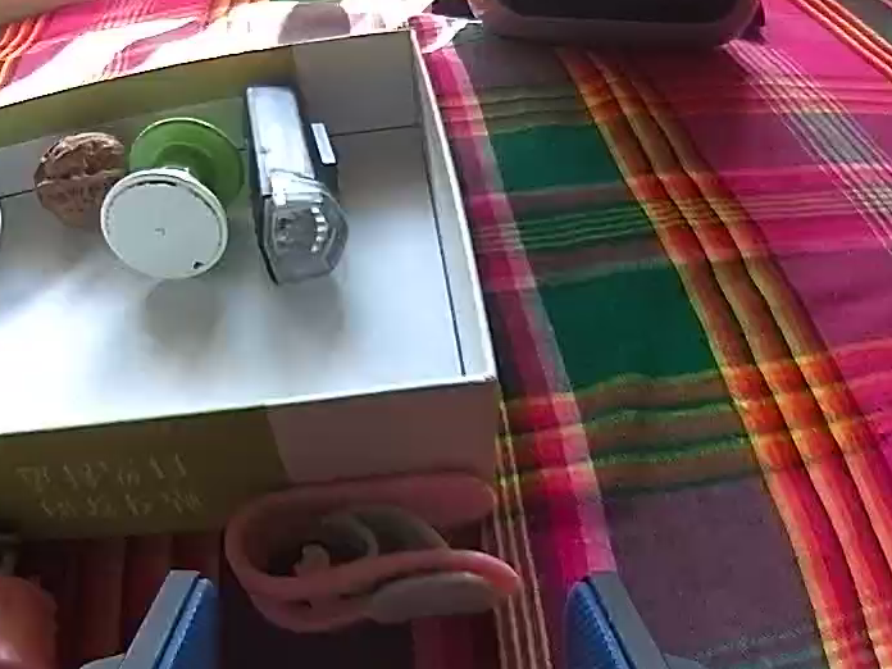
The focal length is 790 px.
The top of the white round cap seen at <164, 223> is 33 mm above the table.
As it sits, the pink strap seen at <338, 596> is 16 mm tall.
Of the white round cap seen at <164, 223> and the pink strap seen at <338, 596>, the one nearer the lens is the pink strap.
